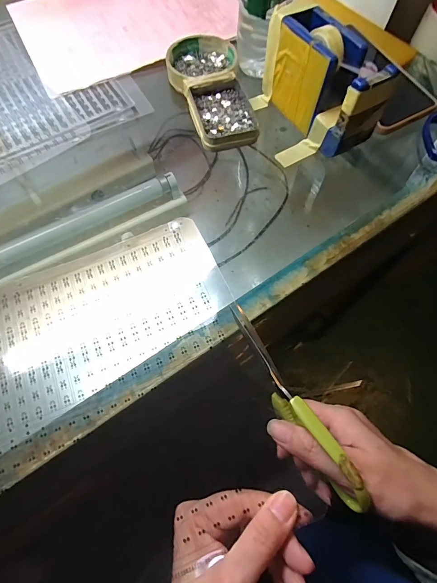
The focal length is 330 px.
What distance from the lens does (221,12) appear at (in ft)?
1.527

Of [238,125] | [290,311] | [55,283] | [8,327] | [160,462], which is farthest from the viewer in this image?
[290,311]

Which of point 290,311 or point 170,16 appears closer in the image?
point 170,16

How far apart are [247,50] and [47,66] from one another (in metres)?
0.247

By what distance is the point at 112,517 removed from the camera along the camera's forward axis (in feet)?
1.583

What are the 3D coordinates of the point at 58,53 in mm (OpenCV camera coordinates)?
(-204, -304, 423)

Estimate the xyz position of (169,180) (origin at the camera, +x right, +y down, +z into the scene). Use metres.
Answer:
(-0.071, -0.159, 0.478)

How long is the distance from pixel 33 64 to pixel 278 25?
303 mm

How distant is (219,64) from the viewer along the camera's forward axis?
1.347 feet

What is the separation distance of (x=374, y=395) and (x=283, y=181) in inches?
30.73

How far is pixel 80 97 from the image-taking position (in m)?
0.389

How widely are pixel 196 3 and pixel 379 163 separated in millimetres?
371

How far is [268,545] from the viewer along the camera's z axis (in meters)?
0.191

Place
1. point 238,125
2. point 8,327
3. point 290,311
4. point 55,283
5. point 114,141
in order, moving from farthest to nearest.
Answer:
point 290,311 > point 114,141 > point 238,125 > point 8,327 > point 55,283

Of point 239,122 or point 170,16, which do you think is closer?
point 239,122

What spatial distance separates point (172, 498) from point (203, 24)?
0.702 metres

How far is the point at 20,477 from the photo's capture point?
225 millimetres

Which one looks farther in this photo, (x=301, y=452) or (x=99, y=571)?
(x=99, y=571)

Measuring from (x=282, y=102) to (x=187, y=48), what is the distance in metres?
0.146

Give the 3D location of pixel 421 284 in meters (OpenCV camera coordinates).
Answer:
(0.650, -0.021, 1.073)

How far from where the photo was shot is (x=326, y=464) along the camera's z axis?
21.7cm

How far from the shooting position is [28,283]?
0.284m

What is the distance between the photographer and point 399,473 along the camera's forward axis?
0.216m
